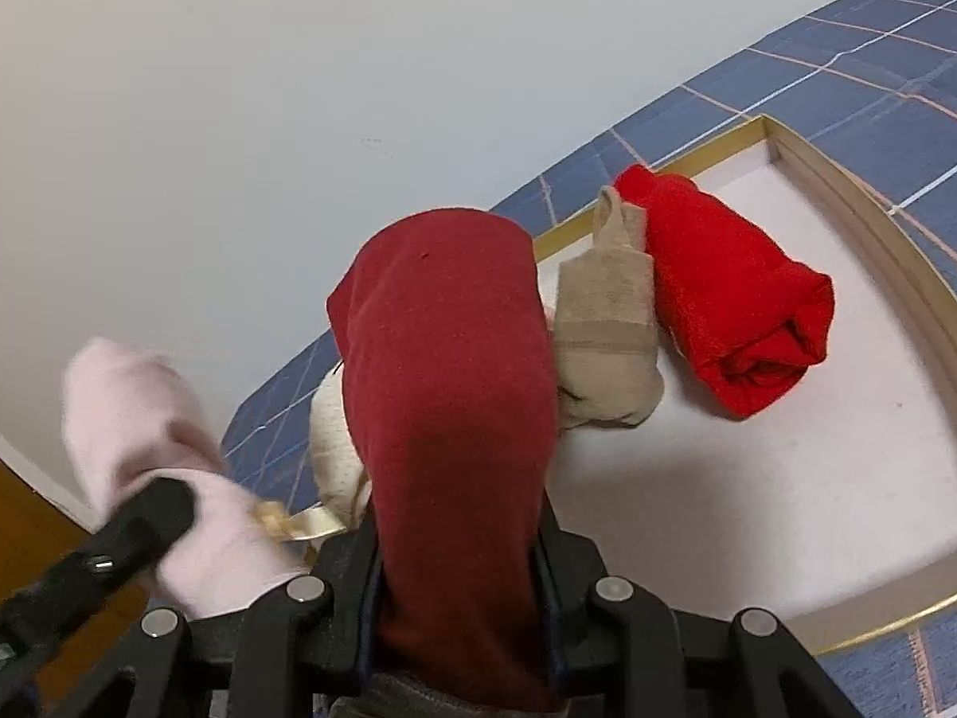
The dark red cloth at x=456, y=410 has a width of 0.036 m.
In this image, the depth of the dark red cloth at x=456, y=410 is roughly 0.087 m.
